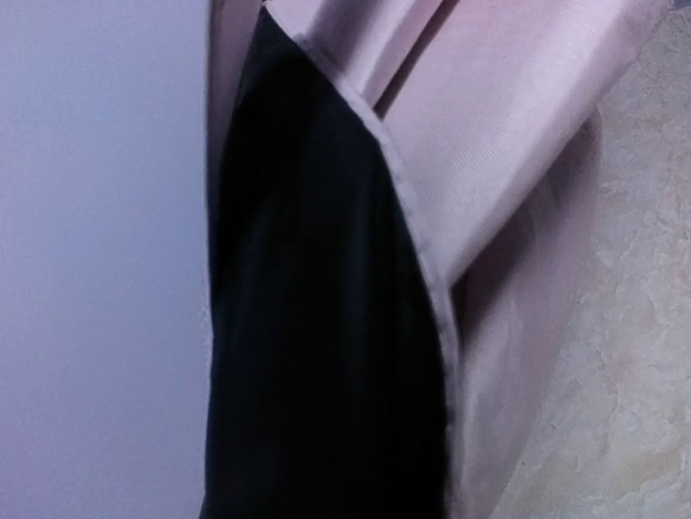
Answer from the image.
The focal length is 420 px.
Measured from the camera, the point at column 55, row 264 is 46.7 centimetres away.
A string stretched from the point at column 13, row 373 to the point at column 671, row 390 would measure 71.1 centimetres.
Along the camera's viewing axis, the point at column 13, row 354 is 43.0 centimetres out.
